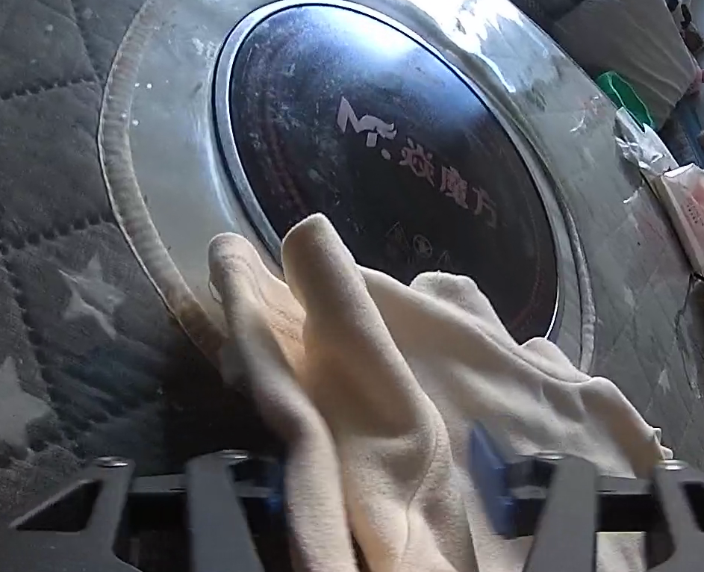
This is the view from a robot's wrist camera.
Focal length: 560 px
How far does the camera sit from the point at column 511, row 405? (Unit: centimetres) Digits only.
19.5

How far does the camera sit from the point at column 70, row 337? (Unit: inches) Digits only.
5.6

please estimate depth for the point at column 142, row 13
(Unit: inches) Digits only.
8.1

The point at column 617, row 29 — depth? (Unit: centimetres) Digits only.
166.4

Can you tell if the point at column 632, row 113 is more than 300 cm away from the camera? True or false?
false

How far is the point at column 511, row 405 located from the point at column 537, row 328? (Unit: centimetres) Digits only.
11.2

